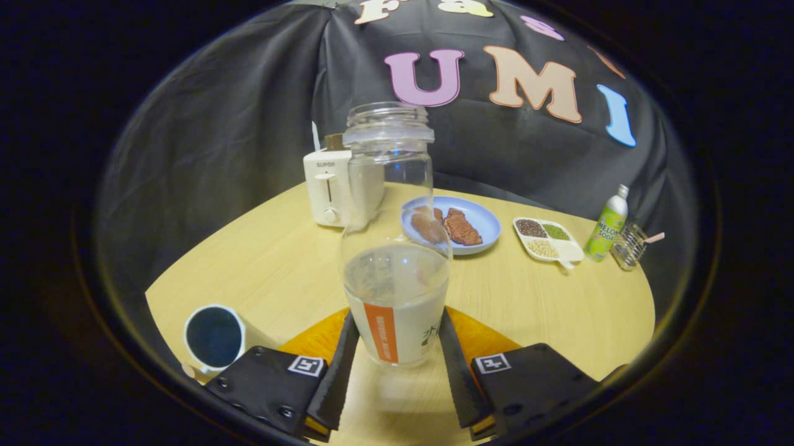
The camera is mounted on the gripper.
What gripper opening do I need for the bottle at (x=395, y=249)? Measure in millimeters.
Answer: 51 mm
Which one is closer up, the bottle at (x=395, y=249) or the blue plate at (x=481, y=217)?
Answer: The bottle
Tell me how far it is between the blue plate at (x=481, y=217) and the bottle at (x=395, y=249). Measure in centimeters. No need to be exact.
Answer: 38 cm
